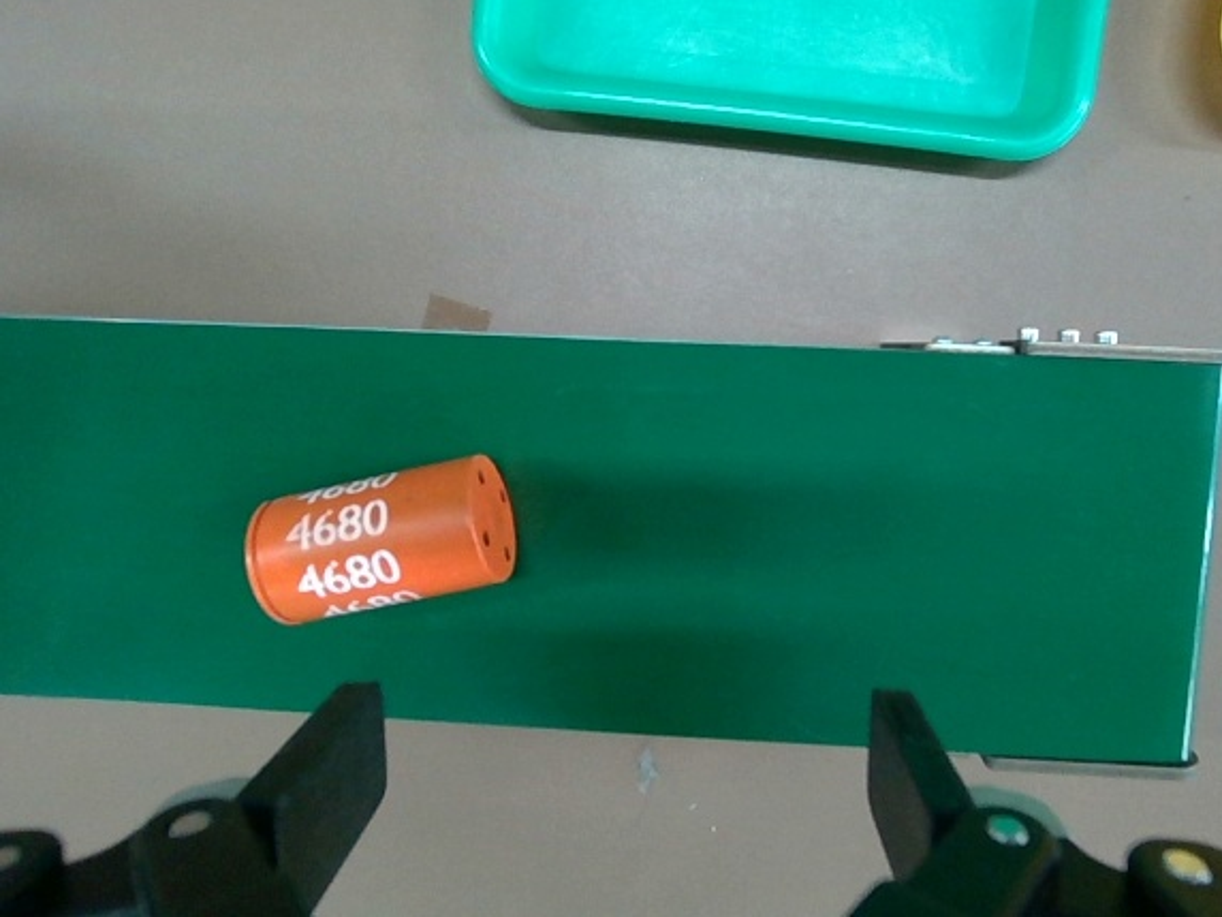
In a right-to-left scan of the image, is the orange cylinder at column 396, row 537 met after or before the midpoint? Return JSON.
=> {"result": "after"}
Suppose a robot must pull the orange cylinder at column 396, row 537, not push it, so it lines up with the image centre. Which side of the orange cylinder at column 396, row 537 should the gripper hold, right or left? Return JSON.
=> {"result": "right"}
